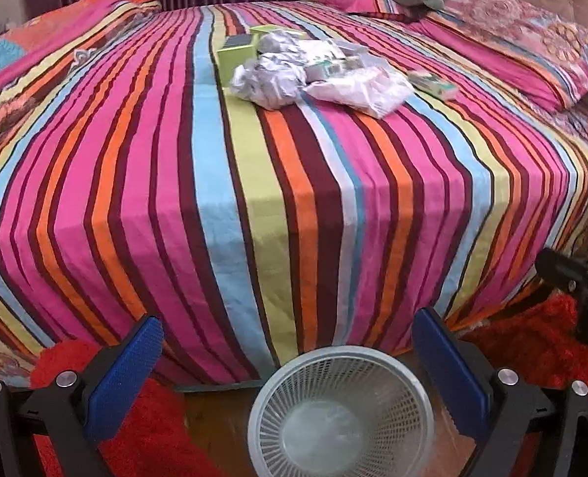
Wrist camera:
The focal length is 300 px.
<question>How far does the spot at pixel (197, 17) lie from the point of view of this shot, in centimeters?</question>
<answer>84.9 cm</answer>
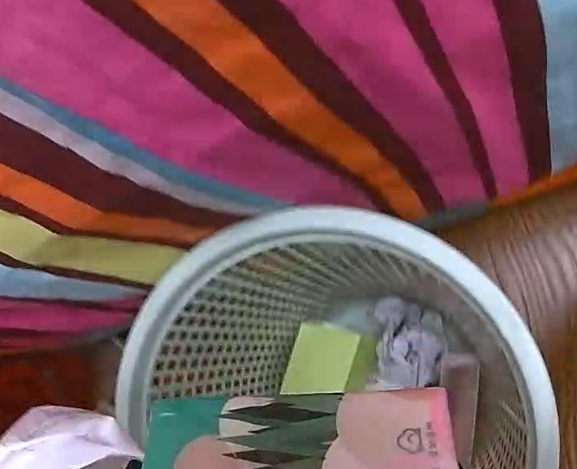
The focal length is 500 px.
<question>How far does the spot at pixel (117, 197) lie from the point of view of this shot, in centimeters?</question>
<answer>19.4 cm</answer>
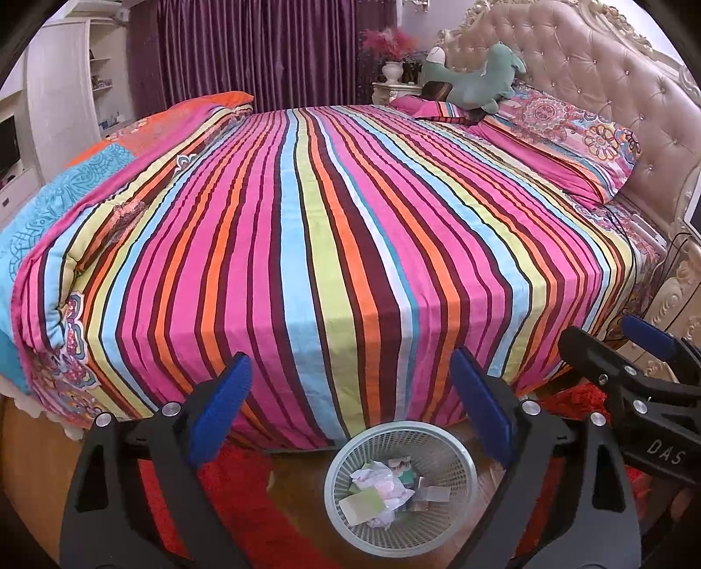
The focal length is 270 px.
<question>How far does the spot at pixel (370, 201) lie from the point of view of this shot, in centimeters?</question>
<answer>42.3 cm</answer>
